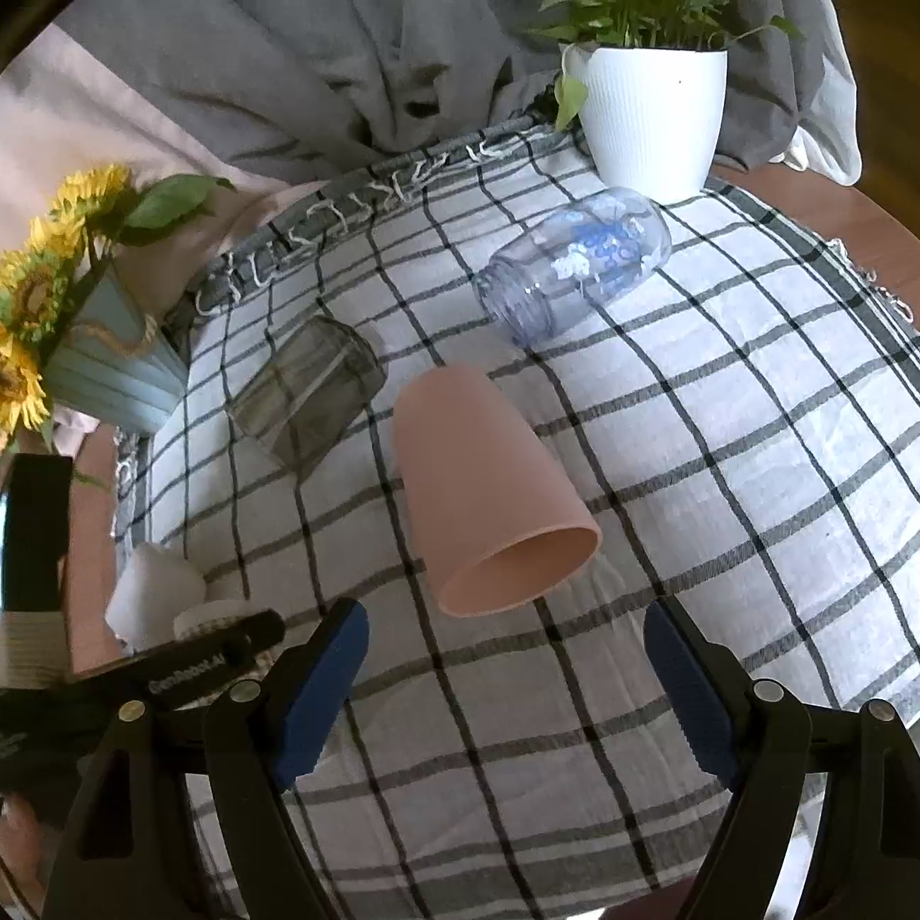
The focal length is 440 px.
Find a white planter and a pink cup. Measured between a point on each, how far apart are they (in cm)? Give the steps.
White planter: at (662, 139), depth ~ 25.7 cm
Pink cup: at (500, 522), depth ~ 15.8 cm
Offset in the image plane ~ 32.7 cm
Depth offset = 25.7 - 15.8 = 9.9 cm
Straight-line distance = sqrt(offset in the image plane**2 + depth offset**2) = sqrt(32.7**2 + 9.9**2) = 34.2 cm
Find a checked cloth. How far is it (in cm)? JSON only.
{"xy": [775, 455], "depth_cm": 21.3}
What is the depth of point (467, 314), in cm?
30.1
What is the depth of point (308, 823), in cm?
18.4
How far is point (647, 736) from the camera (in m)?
0.175
